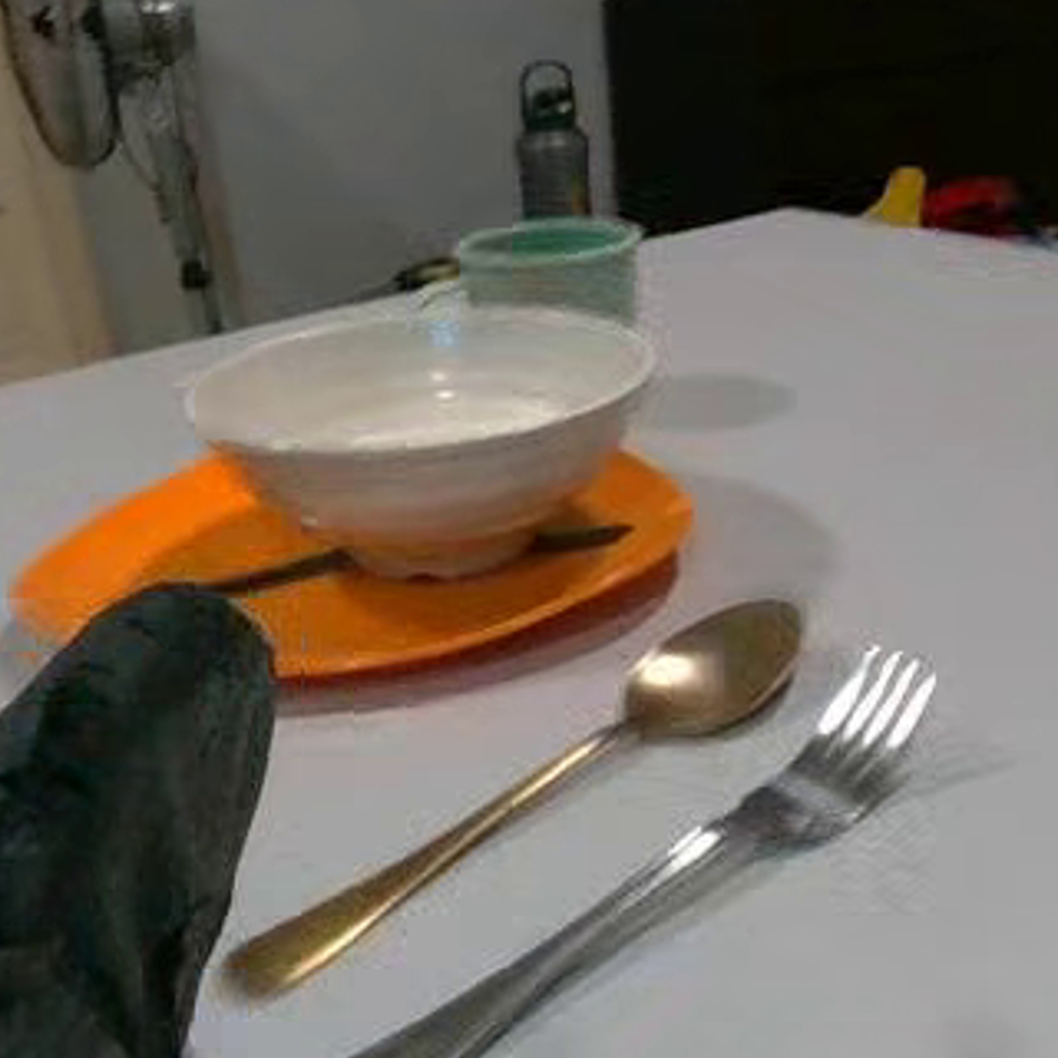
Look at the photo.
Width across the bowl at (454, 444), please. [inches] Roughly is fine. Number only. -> 5
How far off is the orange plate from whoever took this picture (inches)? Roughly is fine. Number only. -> 20
